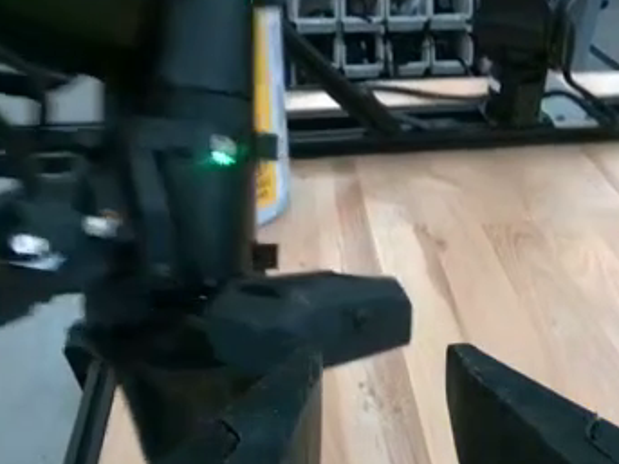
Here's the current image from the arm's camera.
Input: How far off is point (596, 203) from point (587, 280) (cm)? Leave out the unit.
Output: 11.4
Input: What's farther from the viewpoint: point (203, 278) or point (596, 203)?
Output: point (596, 203)
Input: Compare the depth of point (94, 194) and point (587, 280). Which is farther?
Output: point (587, 280)
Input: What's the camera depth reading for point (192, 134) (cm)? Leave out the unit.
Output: 19.4
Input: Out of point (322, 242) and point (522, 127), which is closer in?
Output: point (322, 242)
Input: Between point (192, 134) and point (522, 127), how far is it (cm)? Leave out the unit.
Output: 48.4
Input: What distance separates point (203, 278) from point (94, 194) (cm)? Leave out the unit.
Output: 4.4
